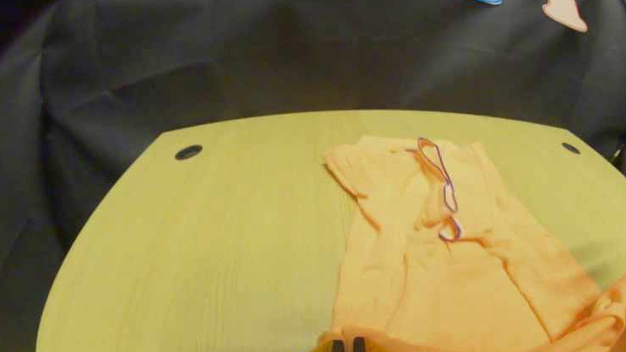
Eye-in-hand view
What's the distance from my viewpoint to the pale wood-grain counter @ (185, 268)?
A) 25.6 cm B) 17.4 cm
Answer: A)
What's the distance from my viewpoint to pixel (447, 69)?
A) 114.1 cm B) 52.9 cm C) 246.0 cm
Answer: B)
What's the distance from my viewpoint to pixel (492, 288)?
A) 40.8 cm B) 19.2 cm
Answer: B)
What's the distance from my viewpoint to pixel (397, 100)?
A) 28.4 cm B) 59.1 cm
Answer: B)
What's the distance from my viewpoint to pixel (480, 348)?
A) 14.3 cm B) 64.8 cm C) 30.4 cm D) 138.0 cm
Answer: A)
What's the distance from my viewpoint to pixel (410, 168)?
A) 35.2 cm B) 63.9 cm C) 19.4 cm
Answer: A)
